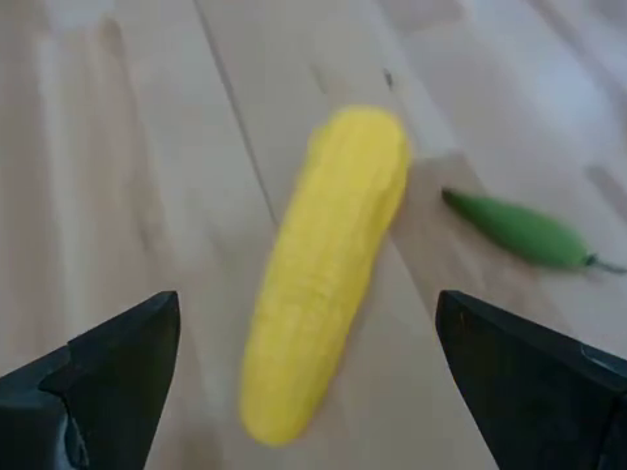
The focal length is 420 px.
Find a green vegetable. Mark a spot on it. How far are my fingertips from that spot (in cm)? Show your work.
Where the fingertips would meet: pixel (308, 313), depth ~ 11.0 cm
Green vegetable: pixel (524, 230), depth ~ 15.8 cm
Ahead = object depth - fingertip depth = 15.8 - 11.0 = 4.8 cm
Right of the fingertips ~ 8.6 cm
Down from the fingertips ~ -2.3 cm
Straight-line distance = sqrt(ahead**2 + right**2 + down**2) = sqrt(4.8**2 + 8.6**2 + (-2.3)**2) = 10.1 cm
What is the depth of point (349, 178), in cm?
14.5
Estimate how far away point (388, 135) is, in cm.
15.2
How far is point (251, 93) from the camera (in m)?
0.206
